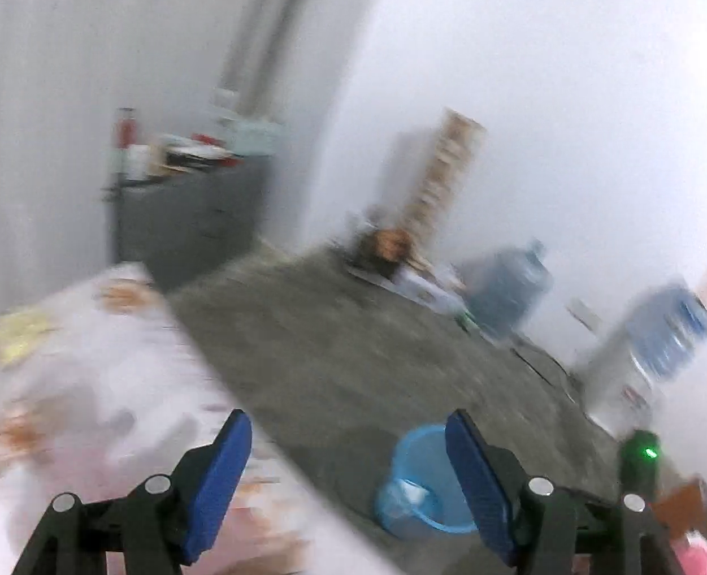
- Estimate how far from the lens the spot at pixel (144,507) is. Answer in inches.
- 2.3 in
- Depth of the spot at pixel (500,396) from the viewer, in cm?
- 119.3 cm
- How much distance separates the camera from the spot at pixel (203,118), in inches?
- 42.6 in
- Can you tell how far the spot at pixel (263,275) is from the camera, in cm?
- 132.5 cm
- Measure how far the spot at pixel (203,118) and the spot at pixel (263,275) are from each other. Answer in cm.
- 66.0 cm
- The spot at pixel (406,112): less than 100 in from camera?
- yes
